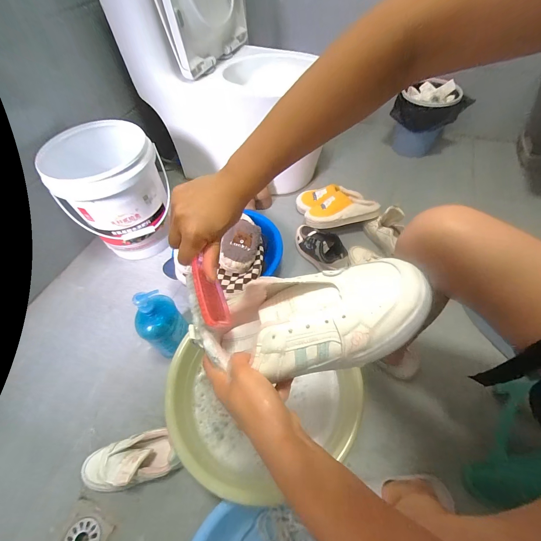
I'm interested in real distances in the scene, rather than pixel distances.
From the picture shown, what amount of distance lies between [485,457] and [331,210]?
0.720 metres

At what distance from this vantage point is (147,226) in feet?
2.812

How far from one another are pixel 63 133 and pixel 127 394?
0.782 metres

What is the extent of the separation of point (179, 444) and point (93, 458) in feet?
0.873

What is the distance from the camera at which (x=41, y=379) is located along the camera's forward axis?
2.358 feet

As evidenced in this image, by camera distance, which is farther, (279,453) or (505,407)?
(505,407)

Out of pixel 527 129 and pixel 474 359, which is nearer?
pixel 474 359

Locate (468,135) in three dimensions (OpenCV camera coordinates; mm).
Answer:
(863, -592, 1198)

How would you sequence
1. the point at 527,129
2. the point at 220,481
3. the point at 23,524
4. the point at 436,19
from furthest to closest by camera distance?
the point at 527,129, the point at 23,524, the point at 220,481, the point at 436,19

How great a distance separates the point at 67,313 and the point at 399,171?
141.7cm

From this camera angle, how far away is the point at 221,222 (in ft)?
1.051

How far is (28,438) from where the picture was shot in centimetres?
64.6

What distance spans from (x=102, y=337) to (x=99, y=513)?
40.7 centimetres

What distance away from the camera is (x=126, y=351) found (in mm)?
782

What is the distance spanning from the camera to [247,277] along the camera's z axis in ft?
2.423

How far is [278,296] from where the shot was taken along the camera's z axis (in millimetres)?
319

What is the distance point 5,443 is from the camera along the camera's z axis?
632 millimetres

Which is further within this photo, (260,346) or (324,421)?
(324,421)

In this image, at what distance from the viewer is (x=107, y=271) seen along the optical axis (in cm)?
93.8

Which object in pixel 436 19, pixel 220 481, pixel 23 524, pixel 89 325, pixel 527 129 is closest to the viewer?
pixel 436 19

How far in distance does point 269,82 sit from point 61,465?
1.303 meters

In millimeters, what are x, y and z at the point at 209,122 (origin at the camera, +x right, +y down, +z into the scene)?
(-227, -549, 1020)

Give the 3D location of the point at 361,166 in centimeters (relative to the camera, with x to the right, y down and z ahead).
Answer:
(41.6, -47.3, 124.8)
